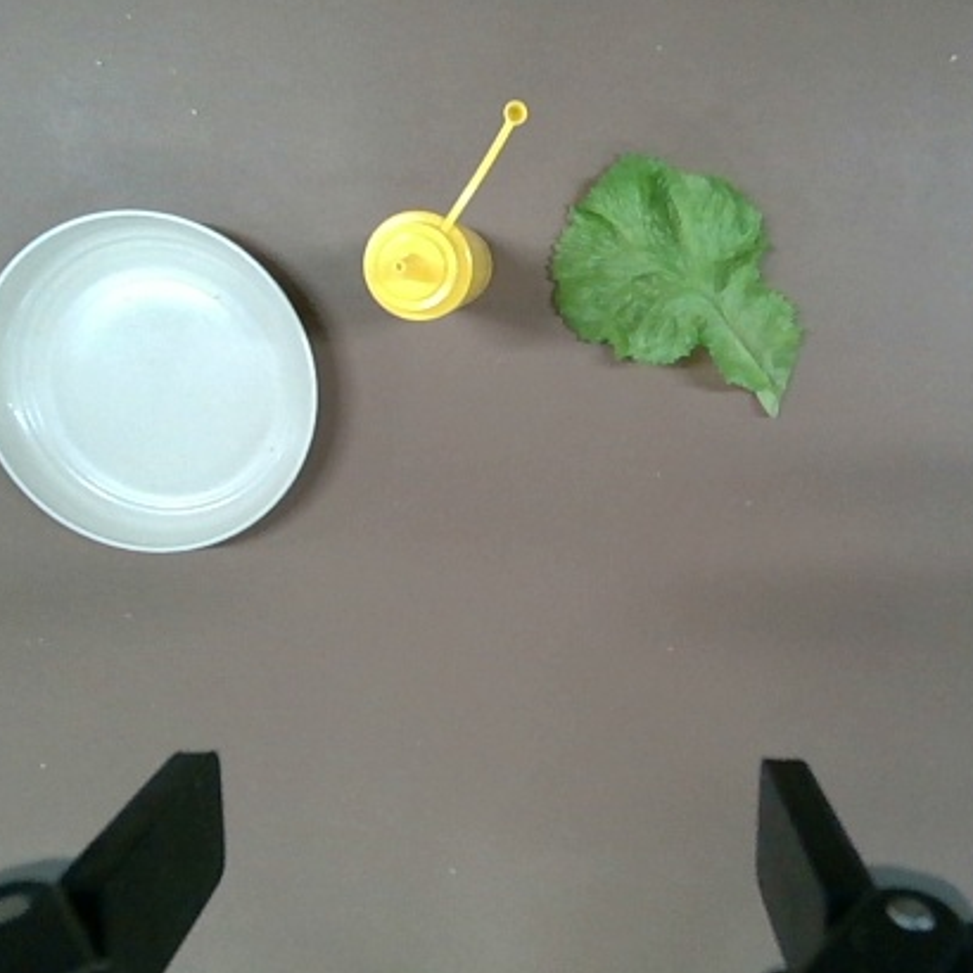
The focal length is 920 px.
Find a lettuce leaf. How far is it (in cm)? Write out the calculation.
Pixel: (660, 250)
Edges: (564, 228), (799, 318)
Apparent size = √((799 - 564)² + (318 - 228)²) = 252 px
True size ≈ 14.6 cm
Depth = focal length · true size / apparent size = 920 · 14.6 / 252 = 53.3 cm
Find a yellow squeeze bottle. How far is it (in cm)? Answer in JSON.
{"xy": [428, 264], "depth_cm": 38.8}
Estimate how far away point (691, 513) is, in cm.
56.6
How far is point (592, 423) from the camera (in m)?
0.56
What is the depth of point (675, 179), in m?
0.51
